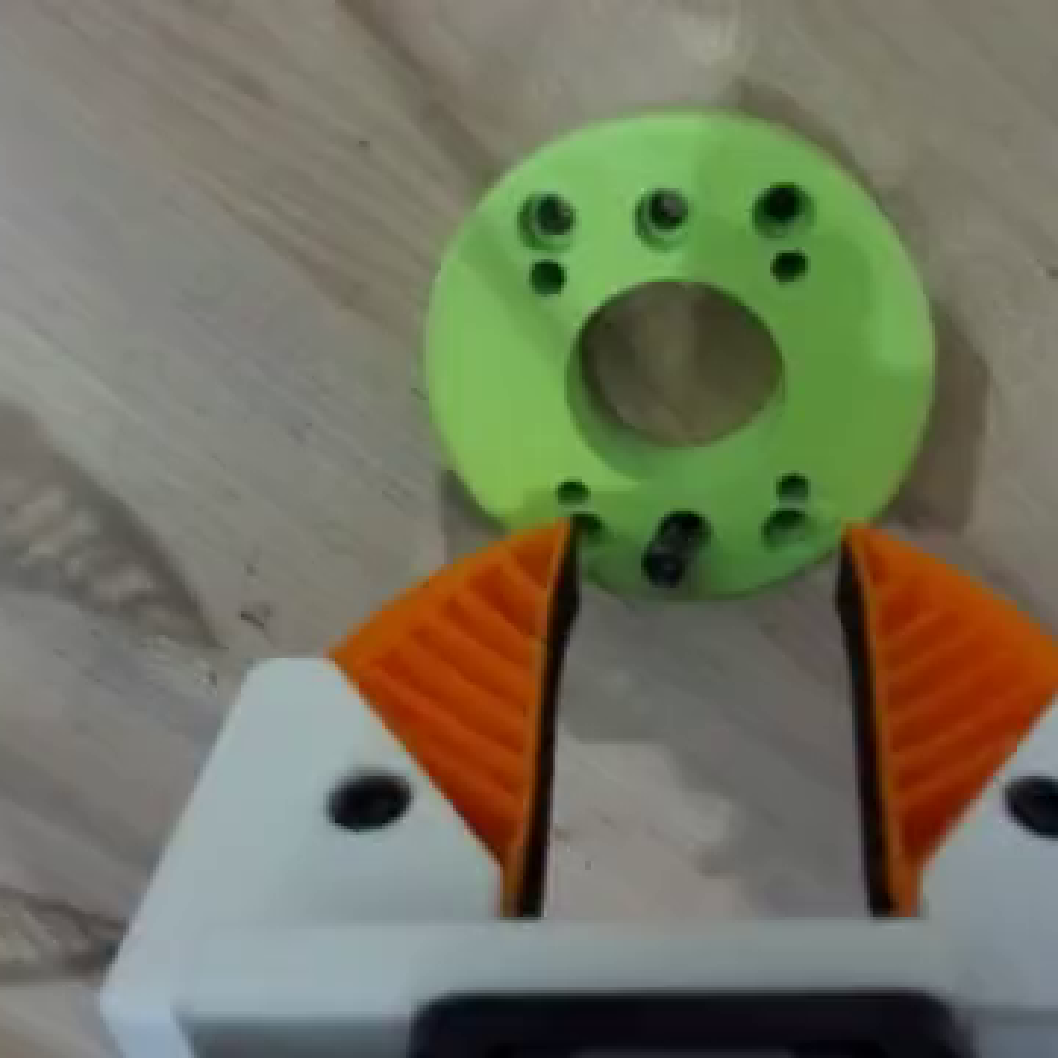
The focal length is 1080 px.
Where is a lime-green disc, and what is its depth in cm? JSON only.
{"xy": [680, 195], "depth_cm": 17.5}
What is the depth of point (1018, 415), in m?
0.20
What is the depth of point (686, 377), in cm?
20.3
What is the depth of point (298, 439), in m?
0.22
